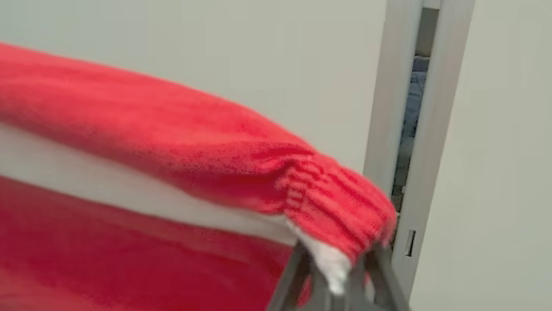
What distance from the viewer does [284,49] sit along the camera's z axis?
600 millimetres

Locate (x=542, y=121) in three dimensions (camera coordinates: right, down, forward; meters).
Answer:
(0.280, -0.036, 0.531)

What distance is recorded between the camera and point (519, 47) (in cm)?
52.2

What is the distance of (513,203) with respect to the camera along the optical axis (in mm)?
560

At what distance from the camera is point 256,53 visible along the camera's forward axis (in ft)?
2.003

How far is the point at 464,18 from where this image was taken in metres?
0.533

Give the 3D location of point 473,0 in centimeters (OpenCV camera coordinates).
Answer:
(20.0, -15.6, 52.7)

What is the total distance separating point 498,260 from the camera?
0.581 meters

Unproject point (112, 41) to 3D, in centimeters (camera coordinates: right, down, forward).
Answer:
(-19.6, -13.6, 66.1)

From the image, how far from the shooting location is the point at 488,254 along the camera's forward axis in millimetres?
582

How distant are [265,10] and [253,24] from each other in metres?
0.021

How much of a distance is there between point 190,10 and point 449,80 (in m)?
0.303

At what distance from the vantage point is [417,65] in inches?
22.07

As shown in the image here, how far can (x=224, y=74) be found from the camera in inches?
24.74
